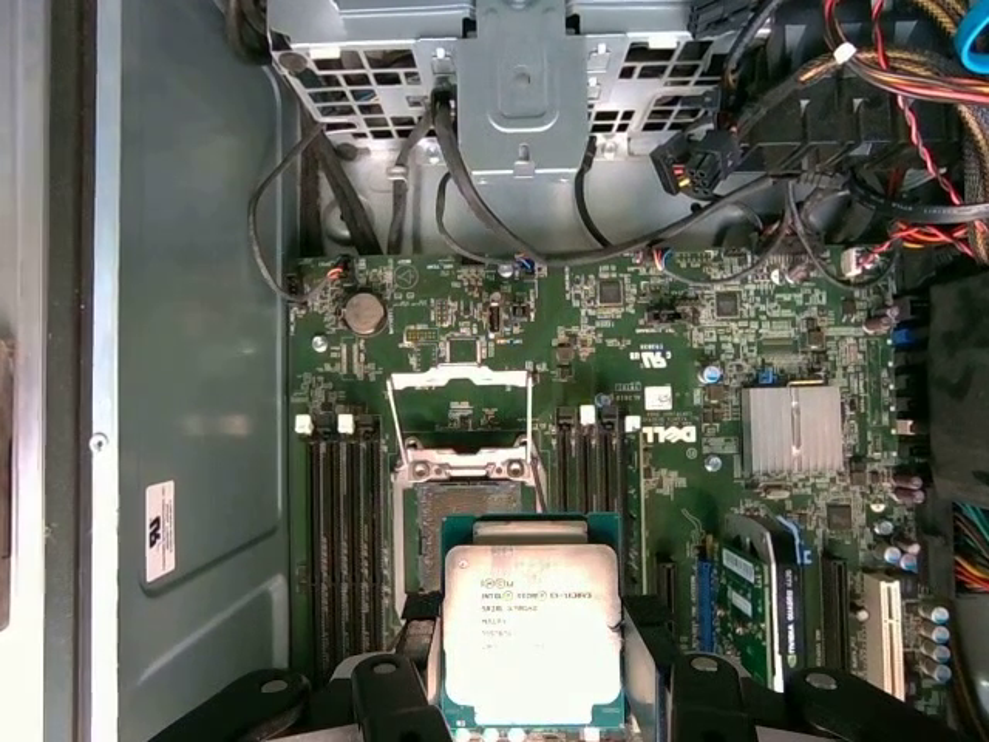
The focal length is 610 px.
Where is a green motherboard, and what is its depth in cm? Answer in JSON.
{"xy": [646, 370], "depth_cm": 30.4}
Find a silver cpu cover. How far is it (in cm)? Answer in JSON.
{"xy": [530, 611], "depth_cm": 14.1}
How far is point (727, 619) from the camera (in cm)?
26.7
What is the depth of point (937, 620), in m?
0.291
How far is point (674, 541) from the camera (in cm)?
30.0
